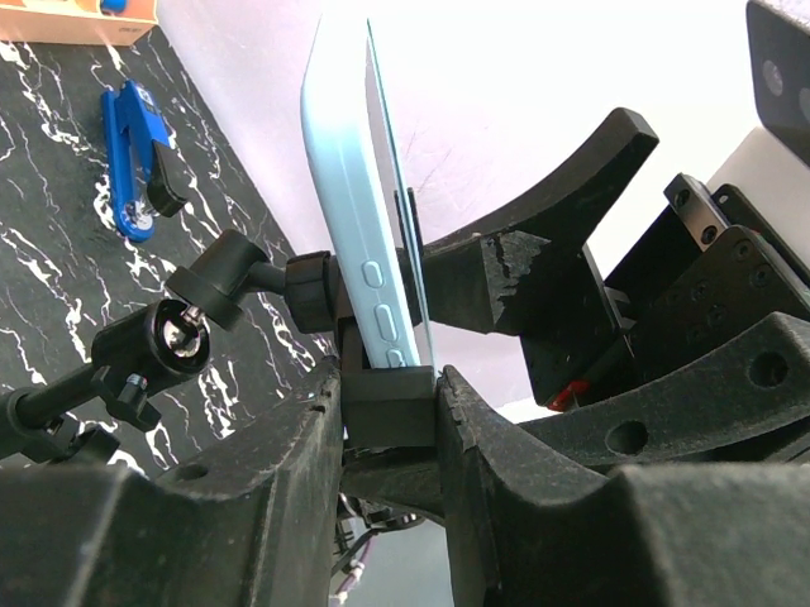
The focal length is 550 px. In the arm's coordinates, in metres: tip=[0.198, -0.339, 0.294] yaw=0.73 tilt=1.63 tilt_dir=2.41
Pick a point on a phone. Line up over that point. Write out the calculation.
Phone: pixel (365, 199)
Going straight down, the gripper lands: left of the image
Error right in the image ≈ -0.056 m (as if seen from straight overhead; perspective puts the point's pixel right of the landing spot)
Error up in the image ≈ -0.013 m
Image right, in the arm's axes = (cos(yaw), sin(yaw)) = (cos(0.73), sin(0.73)) = (0.745, 0.667)
Image up, in the arm's axes = (-sin(yaw), cos(yaw)) = (-0.667, 0.745)
Move = error right × image right + error up × image up = -0.056 × (0.745, 0.667) + (-0.013) × (-0.667, 0.745) = (-0.033, -0.047) m
New position = tip + move = (0.198, -0.339) + (-0.033, -0.047) = (0.165, -0.386) m
Distance to move = √((-0.033)² + (-0.047)²) = 0.057 m
Lined up already (within 0.02 m)? 0.057 ≥ 0.02, so no
